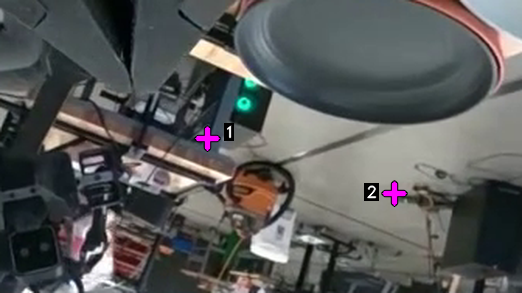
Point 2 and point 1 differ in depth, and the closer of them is point 1.
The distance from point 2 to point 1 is 2.7 meters.
